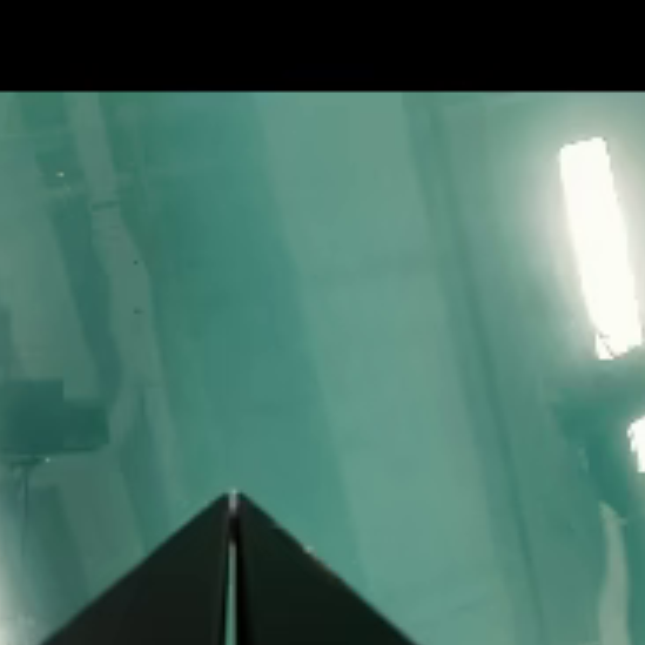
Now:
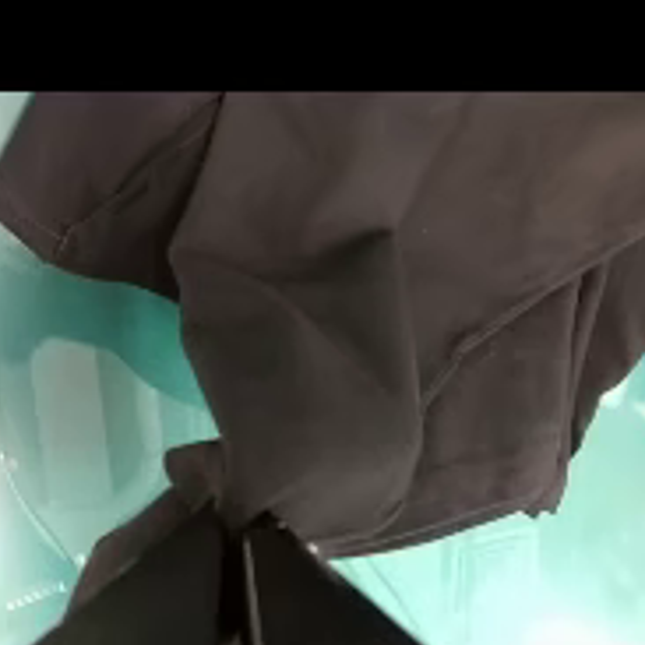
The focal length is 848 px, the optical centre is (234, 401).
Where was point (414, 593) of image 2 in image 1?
out of view
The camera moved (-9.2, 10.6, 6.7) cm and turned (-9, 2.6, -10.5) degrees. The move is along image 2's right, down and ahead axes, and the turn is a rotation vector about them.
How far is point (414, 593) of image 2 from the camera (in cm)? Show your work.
In image 1: out of view, so can't triangulate
Depth ≈ 41.2 cm
